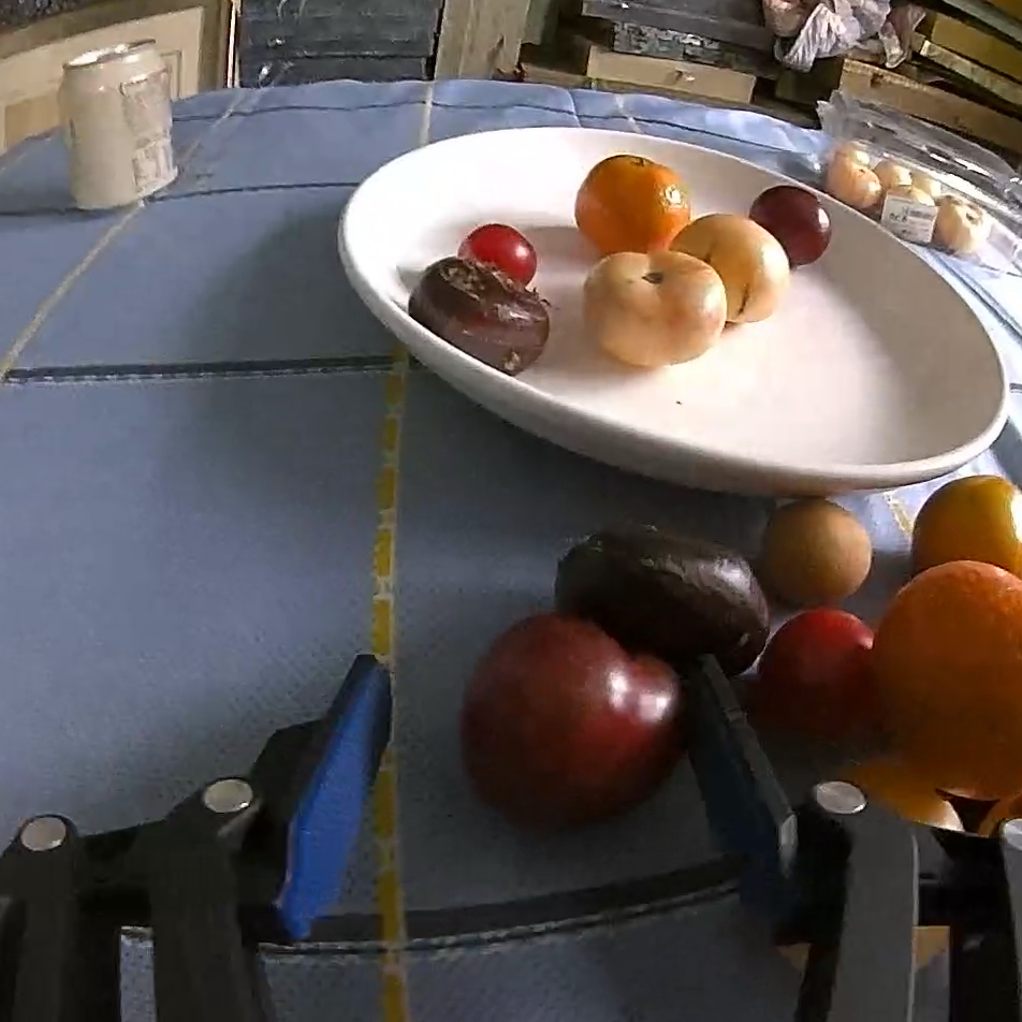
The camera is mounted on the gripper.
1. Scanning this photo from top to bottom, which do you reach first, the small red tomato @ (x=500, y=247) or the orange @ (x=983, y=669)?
the small red tomato
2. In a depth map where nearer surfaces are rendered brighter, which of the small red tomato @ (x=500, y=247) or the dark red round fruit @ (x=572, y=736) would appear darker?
the small red tomato
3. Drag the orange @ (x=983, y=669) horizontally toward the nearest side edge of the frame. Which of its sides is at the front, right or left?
right
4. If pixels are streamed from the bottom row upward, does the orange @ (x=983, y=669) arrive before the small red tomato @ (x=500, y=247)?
yes
